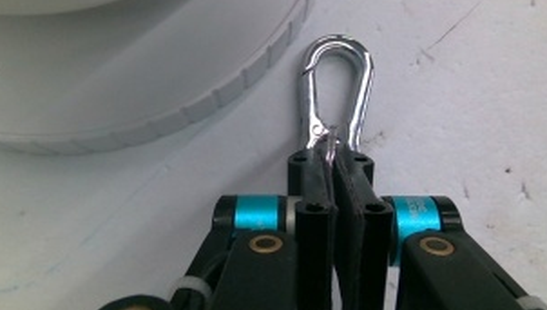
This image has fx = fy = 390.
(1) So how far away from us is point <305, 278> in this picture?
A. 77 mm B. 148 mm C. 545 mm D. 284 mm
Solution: A
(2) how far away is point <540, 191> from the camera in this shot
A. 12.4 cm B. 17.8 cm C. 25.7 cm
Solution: A
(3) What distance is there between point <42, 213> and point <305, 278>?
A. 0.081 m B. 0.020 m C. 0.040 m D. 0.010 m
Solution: A
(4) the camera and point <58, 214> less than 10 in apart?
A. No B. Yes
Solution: B
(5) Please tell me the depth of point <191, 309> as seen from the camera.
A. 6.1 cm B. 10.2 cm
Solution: A
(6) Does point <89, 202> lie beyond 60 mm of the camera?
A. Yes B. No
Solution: A
